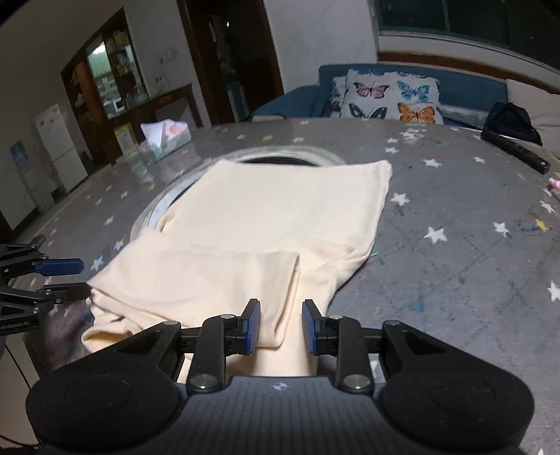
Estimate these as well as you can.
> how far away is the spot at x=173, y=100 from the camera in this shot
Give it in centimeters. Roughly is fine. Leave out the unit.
208
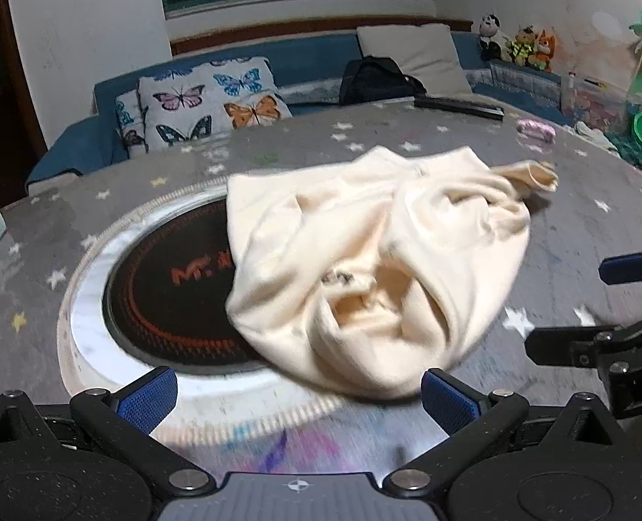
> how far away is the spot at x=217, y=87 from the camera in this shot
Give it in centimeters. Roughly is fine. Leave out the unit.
144
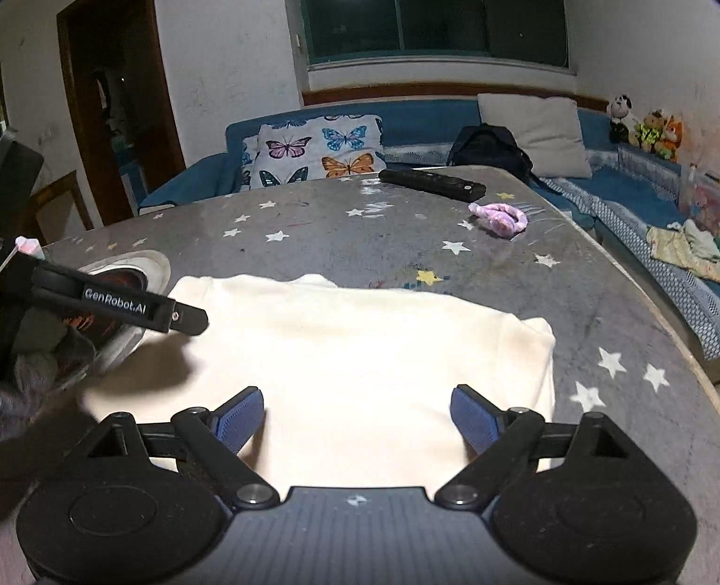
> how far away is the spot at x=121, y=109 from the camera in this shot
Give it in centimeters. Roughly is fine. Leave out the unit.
230
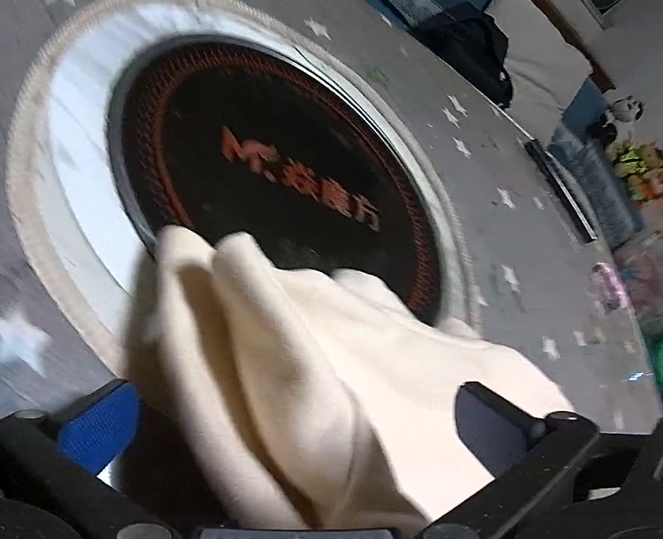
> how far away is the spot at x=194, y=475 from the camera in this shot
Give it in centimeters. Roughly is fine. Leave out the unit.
17
